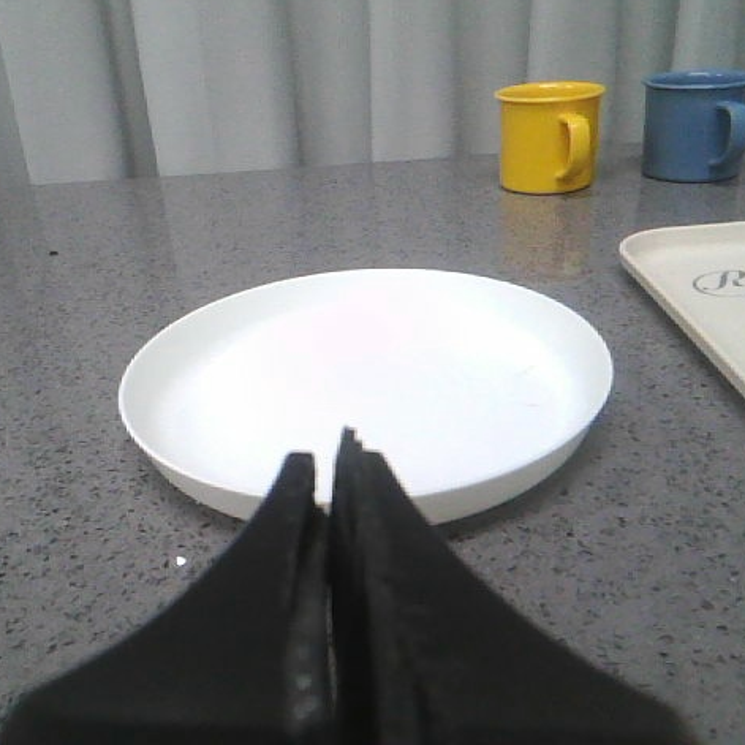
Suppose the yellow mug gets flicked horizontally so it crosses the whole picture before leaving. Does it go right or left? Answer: left
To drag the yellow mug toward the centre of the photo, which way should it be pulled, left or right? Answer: left
